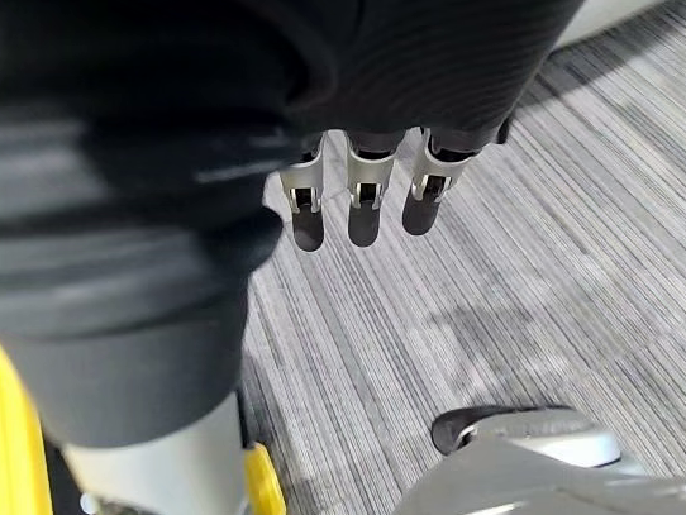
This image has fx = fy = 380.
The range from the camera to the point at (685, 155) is 22 in.
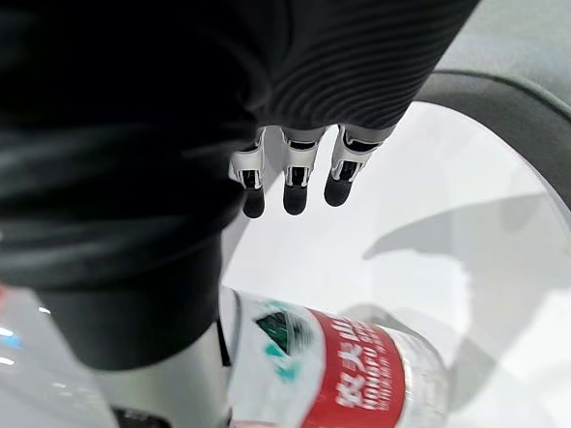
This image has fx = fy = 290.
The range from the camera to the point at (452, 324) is 8 in.
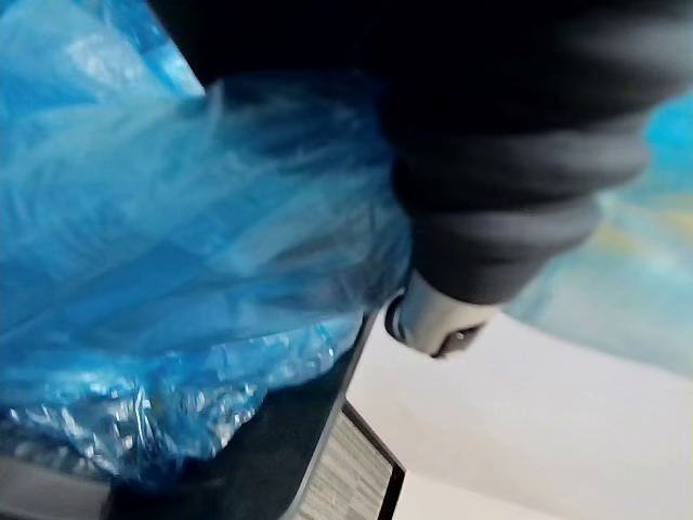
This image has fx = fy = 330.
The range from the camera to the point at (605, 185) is 3 in.
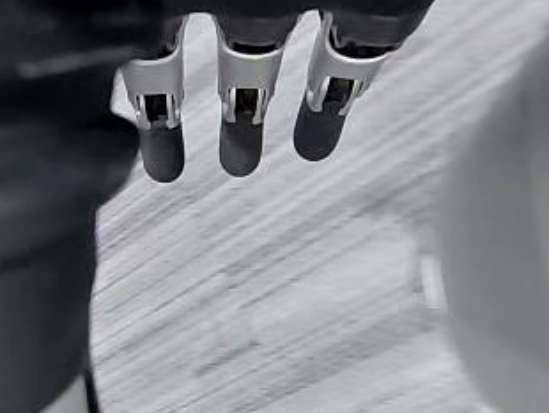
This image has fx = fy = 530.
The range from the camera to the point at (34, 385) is 2 in.
